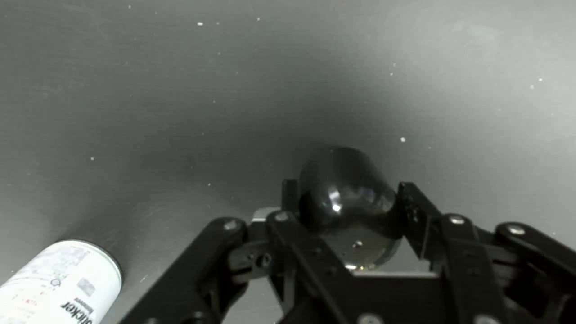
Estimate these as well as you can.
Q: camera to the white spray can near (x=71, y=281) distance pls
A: The camera is separated from the white spray can near (x=71, y=281) by 17 centimetres.
